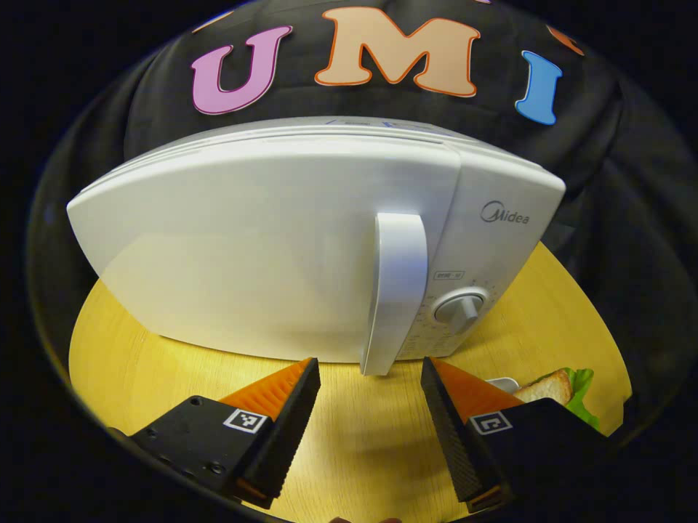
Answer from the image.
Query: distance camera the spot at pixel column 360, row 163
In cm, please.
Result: 8.0
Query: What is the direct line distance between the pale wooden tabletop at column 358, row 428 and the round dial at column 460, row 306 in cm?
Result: 17.5
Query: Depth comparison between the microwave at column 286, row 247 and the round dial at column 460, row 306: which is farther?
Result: round dial
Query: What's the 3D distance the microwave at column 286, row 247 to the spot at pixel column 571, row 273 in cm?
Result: 97.1
